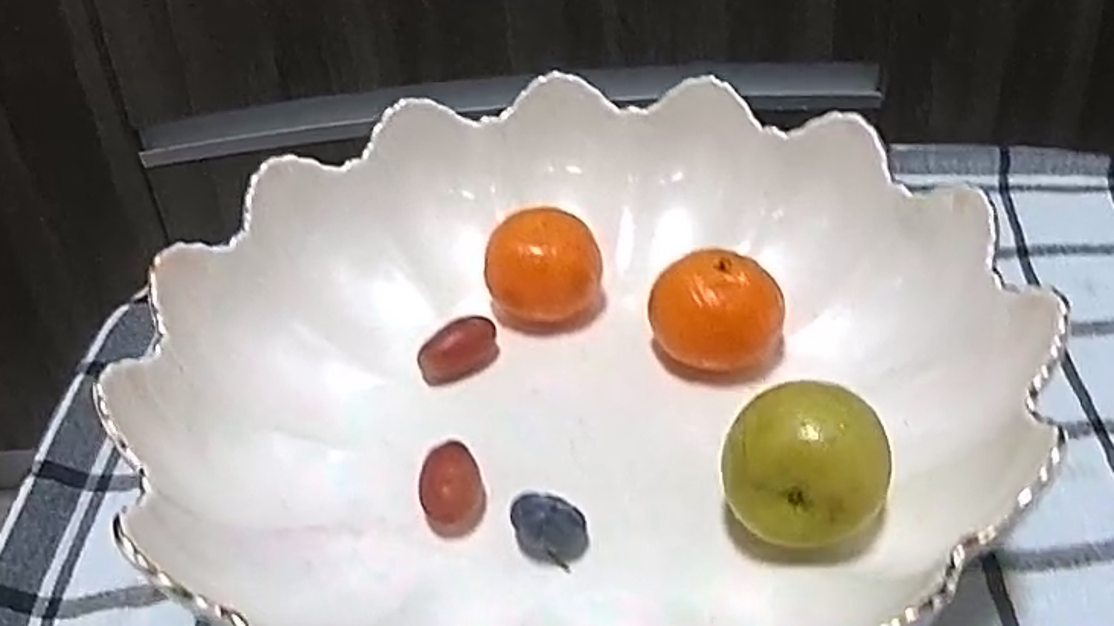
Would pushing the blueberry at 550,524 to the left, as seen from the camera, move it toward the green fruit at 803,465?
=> no
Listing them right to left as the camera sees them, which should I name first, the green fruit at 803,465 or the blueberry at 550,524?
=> the green fruit
